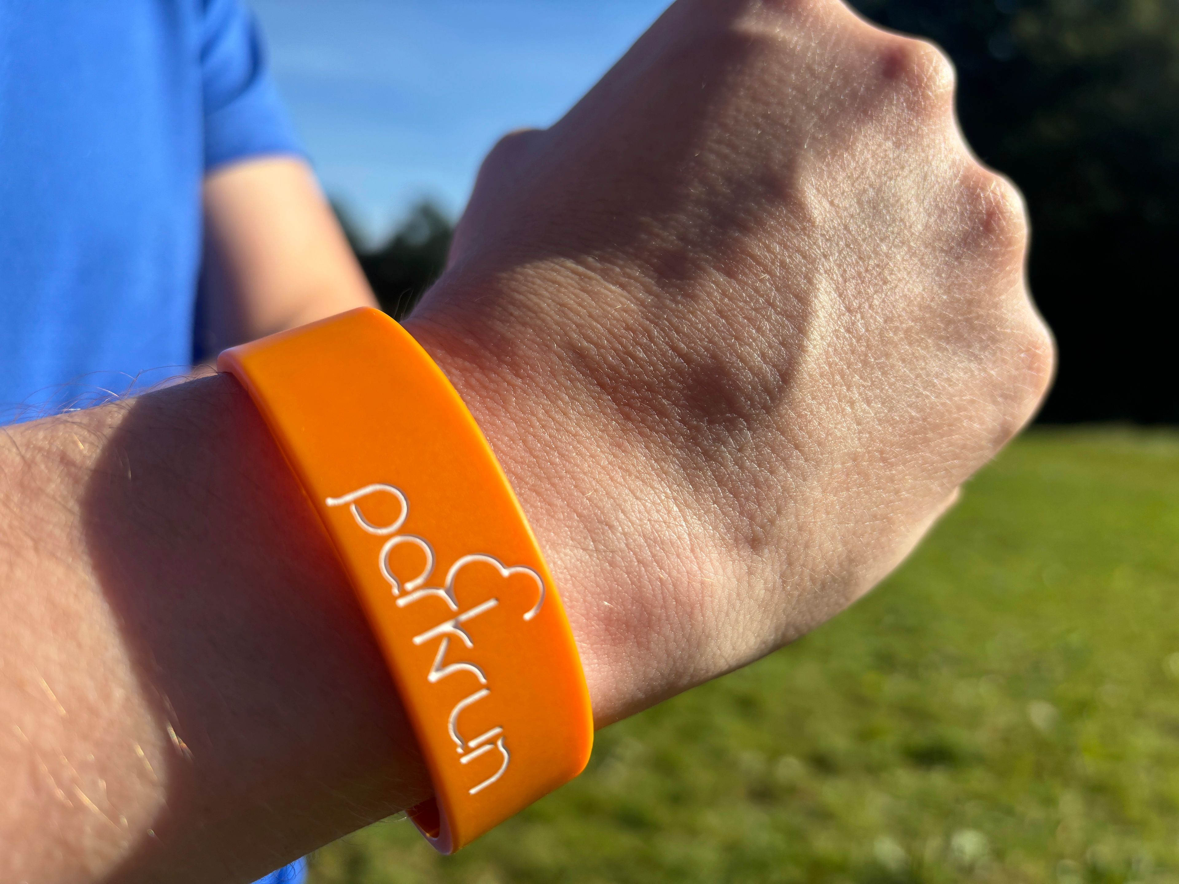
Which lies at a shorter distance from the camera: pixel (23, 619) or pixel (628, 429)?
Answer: Pixel (23, 619).
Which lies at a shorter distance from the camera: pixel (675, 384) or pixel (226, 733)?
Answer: Pixel (226, 733).
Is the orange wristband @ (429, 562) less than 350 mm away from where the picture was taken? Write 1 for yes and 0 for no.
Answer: 1
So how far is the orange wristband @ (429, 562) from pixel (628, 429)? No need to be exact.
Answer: That's roughly 32 mm.
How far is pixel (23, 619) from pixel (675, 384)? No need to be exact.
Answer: Roughly 83 mm.
